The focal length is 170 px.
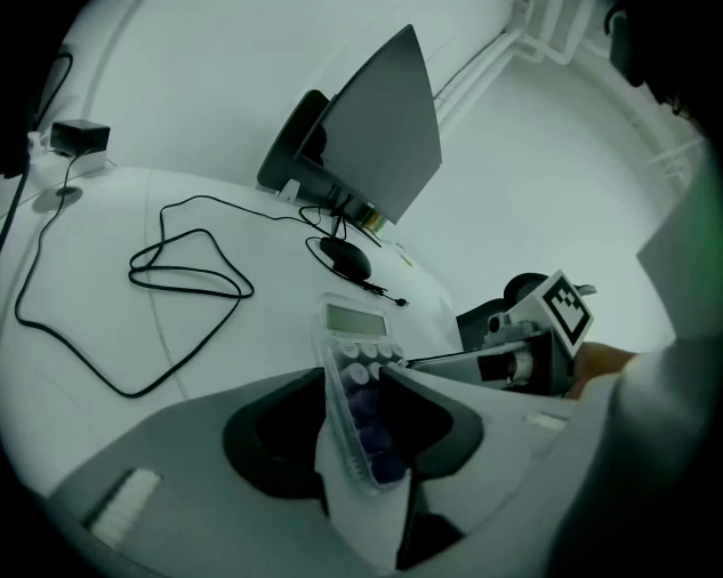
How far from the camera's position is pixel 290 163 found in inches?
12.86

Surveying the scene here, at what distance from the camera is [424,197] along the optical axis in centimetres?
103.7

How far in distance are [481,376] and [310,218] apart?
43.7 cm

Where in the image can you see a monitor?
(378,125)

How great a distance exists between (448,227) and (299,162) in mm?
1052

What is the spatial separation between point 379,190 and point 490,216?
2.949ft

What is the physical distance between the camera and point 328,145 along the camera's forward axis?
26.2 centimetres

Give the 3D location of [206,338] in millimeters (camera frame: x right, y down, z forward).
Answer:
(-100, 32, 86)

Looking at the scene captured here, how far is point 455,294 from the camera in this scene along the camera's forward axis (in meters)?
1.11

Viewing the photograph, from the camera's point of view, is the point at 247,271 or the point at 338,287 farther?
the point at 338,287

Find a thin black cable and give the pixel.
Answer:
(191,269)

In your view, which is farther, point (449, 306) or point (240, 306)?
point (449, 306)

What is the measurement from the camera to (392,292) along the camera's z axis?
0.37 metres

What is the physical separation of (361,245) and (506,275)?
106.6cm

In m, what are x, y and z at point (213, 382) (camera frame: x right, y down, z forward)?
(-0.086, 0.055, 0.074)

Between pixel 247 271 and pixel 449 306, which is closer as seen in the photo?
pixel 247 271

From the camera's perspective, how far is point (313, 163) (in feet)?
0.90

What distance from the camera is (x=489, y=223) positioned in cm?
93.2

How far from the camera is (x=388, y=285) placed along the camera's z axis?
0.40 metres
